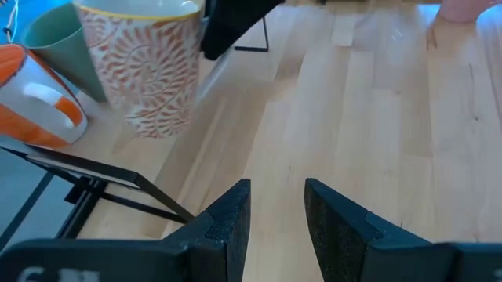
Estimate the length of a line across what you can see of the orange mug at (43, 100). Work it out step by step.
Physical span ~ 9.8 cm
Endpoints: (43, 63), (43, 146)
Span in pixels = 146 - 63 = 83 px
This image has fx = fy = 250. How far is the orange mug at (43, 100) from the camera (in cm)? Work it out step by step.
Depth = focal length * physical span / span in pixels = 250 * 9.8 / 83 = 29.5 cm
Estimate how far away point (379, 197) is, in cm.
37.2
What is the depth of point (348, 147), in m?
0.421
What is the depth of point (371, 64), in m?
0.508
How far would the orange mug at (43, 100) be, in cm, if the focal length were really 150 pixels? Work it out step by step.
Depth = focal length * physical span / span in pixels = 150 * 9.8 / 83 = 17.7 cm
